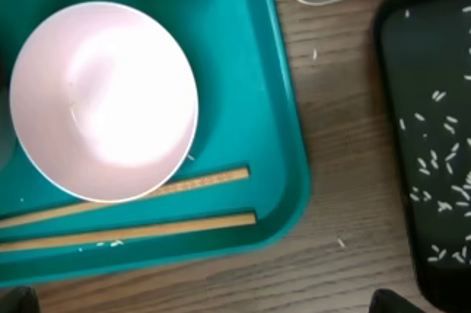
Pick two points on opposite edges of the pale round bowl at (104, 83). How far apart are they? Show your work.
True size ≈ 12.3 cm
Edges: (104, 3), (104, 201)
Size in the image = 201 − 3 = 198 px
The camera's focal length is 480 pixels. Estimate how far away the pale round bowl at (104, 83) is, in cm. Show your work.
Depth = focal length × true size / size in the image = 480 × 12.3 / 198 = 29.8 cm
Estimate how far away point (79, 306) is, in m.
0.371
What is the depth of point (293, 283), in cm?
32.6
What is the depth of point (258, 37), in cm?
29.9
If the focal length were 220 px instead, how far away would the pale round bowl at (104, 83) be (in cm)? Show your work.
Depth = focal length × true size / size in the image = 220 × 12.3 / 198 = 13.7 cm
